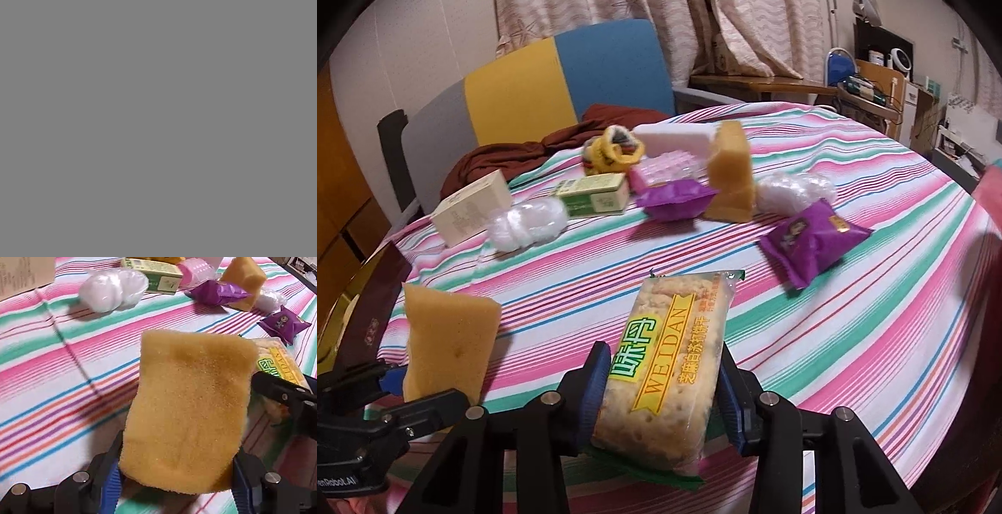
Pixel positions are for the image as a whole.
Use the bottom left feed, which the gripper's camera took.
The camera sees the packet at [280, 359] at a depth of 18.5 cm.
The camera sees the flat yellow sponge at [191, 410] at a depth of 9.5 cm.
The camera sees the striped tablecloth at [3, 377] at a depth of 12.9 cm.
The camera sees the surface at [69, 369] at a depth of 15.0 cm.
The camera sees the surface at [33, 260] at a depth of 16.4 cm.
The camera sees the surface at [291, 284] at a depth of 49.2 cm.
